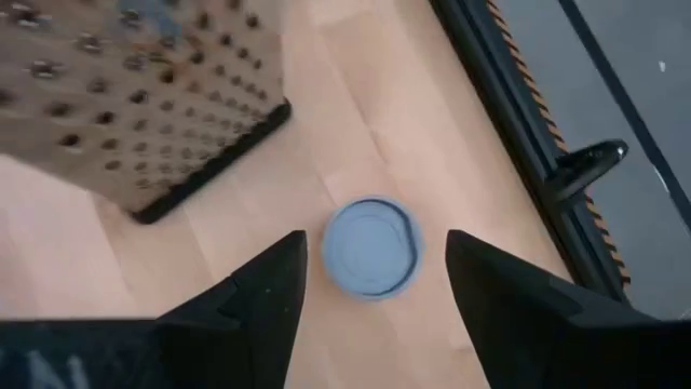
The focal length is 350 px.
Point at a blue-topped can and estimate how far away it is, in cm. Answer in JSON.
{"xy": [369, 245], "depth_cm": 22.9}
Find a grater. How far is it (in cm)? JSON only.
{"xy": [141, 98], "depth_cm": 13.5}
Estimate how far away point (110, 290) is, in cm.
21.2
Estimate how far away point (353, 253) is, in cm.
22.7
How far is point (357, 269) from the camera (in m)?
0.23
